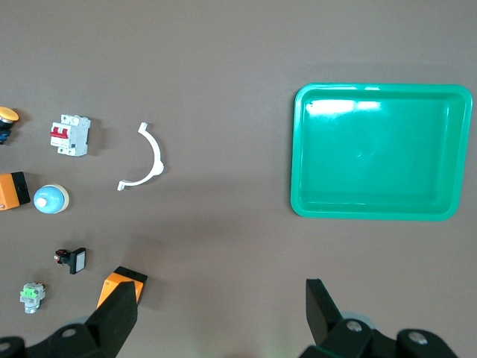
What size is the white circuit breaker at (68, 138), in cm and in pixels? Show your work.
Physical size: about 7.6 cm
Edge pixels: (67, 154), (71, 116)
Size in the image = sqrt((71 - 67)^2 + (154 - 116)^2) = 38 px
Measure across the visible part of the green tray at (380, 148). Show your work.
Physical size: about 26.0 cm
Edge pixels: (379, 218), (382, 84)
Size in the image = sqrt((382 - 379)^2 + (218 - 84)^2) = 134 px
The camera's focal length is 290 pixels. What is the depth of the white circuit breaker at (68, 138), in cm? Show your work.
Depth = focal length * physical size / size in the image = 290 * 7.6 / 38 = 58.0 cm
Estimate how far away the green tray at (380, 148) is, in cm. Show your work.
Depth = focal length * physical size / size in the image = 290 * 26.0 / 134 = 56.3 cm
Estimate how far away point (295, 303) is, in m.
0.643
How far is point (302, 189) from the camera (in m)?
0.603
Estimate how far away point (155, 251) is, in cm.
64.1
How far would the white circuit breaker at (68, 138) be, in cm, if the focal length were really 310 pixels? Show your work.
Depth = focal length * physical size / size in the image = 310 * 7.6 / 38 = 62.0 cm
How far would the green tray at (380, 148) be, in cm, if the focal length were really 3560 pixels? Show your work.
Depth = focal length * physical size / size in the image = 3560 * 26.0 / 134 = 690.7 cm
